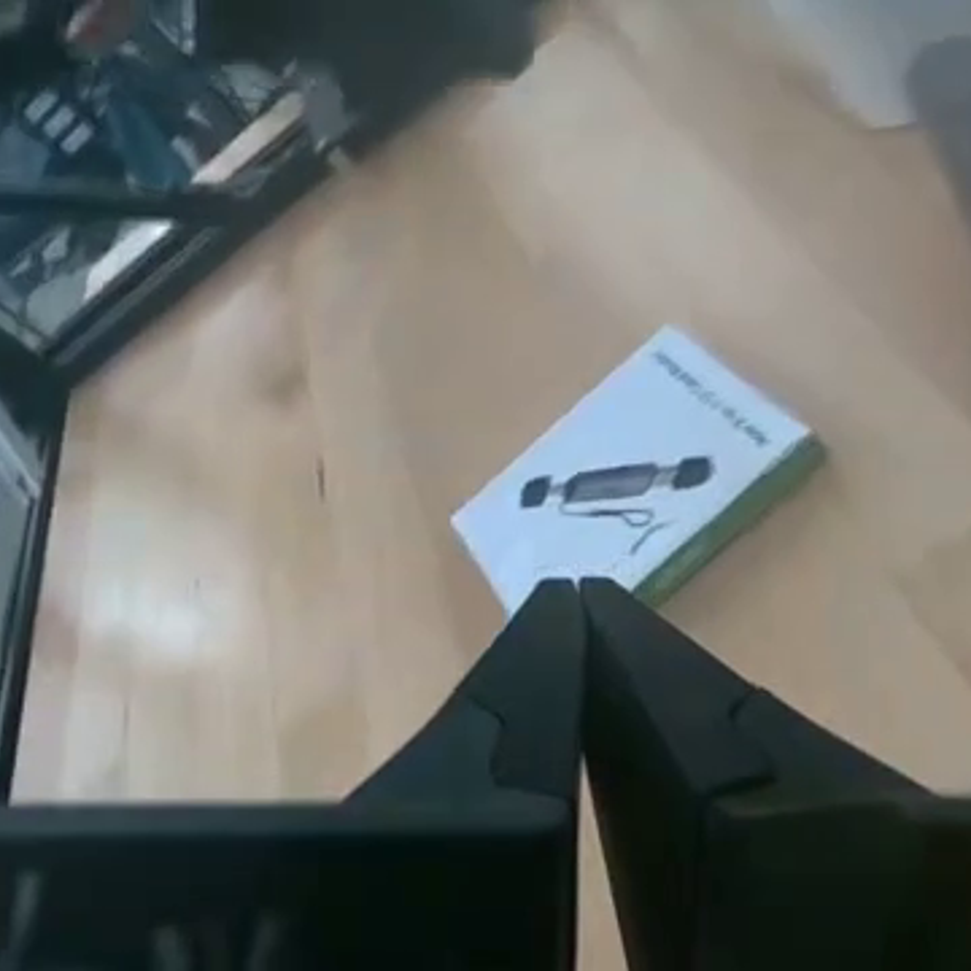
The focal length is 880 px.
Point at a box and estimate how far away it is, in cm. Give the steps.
Location: (672, 457)
Edge pixels: (502, 604), (751, 389)
Size in pixels = √((751 - 502)² + (604 - 389)²) = 329 px
Physical size ≈ 11.4 cm
Distance from the camera = focal length · physical size / size in pixels = 880 · 11.4 / 329 = 30.5 cm
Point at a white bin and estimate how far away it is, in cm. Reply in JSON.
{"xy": [859, 39], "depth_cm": 31.8}
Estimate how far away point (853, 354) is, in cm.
30.4
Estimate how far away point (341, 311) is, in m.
0.520
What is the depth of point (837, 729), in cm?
24.4
